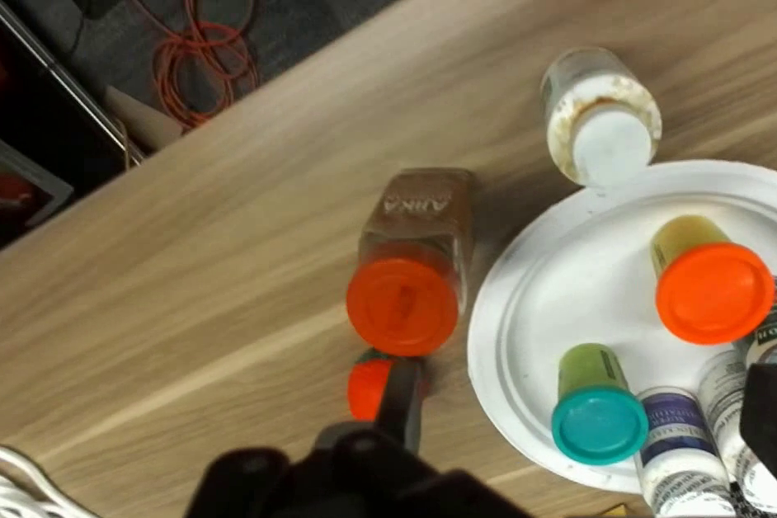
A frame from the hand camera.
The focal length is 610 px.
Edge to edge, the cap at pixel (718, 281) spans 0.051 m.
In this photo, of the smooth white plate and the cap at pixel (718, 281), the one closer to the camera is the cap.
